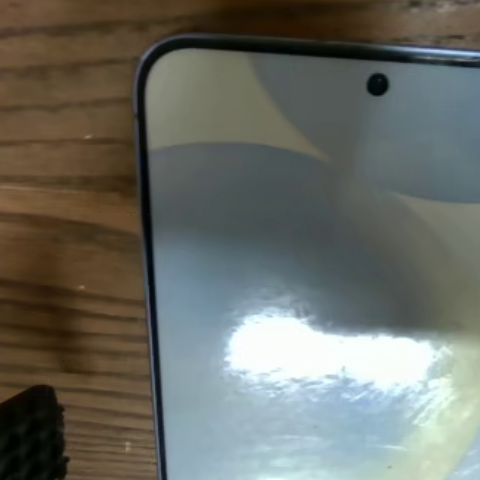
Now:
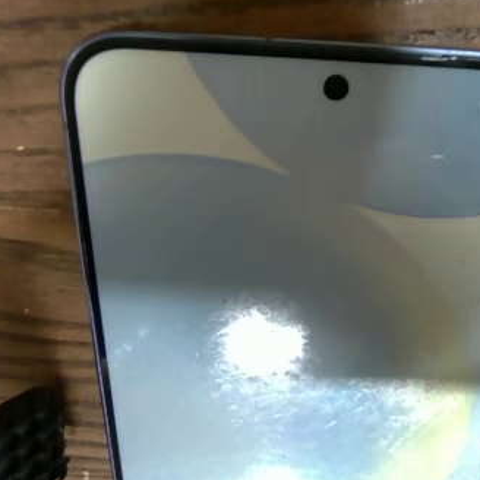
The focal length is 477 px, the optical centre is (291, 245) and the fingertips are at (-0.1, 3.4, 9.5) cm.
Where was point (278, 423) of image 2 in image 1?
[312, 394]
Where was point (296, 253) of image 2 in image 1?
[335, 233]
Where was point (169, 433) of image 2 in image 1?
[206, 404]
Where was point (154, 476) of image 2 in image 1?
[196, 445]
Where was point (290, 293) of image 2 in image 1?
[327, 270]
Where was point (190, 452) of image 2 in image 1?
[226, 422]
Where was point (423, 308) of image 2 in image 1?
[450, 286]
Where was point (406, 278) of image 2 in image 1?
[435, 258]
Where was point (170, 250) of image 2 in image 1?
[219, 231]
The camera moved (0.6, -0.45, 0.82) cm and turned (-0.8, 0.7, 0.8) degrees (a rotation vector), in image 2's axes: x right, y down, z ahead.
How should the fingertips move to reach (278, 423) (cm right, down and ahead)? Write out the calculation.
In image 1: (312, 394)
Lens distortion: small
With the camera's turn undone = (312, 394) rotated by (0.8, -0.7, -0.8) degrees = (308, 386)
Shift in y = 386 - 423 = -37 px
Pixels from centre = 386 - 245 = 141 px
Depth = (focal length * move down - pixels from centre * move ahead) / shift = (477 * (-0.45) - 141 * 0.82) / (-37) = (-214.65 - 115.62) / (-37) = -330.27 / (-37) = 8.9 cm
Right of the camera = (x - centre x) * depth / focal length = (278 - 291) * 8.9 / 477 = -0.2 cm
Down from the camera = (y - centre y) * depth / focal length = (423 - 245) * 8.9 / 477 = 3.3 cm
Offset = (right, down, depth) - fingertips = (-0.2, 3.3, 8.9) - (-0.1, 3.4, 9.5) = (-0.1, -0.1, -0.6) cm
Between the fingers? yes
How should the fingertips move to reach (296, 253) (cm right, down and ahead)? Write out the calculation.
In image 1: (335, 233)
Lens distortion: small
With the camera's turn undone = (335, 233) rotated by (0.8, -0.7, -0.8) degrees = (329, 226)
Shift in x = 329 - 296 = 33 px
Pixels from centre = 329 - 291 = 38 px
Depth = (focal length * move right - pixels from centre * move ahead) / shift = (477 * 0.6 - 38 * 0.82) / 33 = (286.2 - 31.16) / 33 = 255.04 / 33 = 7.7 cm
Right of the camera = (x - centre x) * depth / focal length = (296 - 291) * 7.7 / 477 = 0.1 cm
Down from the camera = (y - centre y) * depth / focal length = (253 - 245) * 7.7 / 477 = 0.1 cm
Offset = (right, down, depth) - fingertips = (0.1, 0.1, 7.7) - (-0.1, 3.4, 9.5) = (0.2, -3.3, -1.8) cm
Between the fingers? no
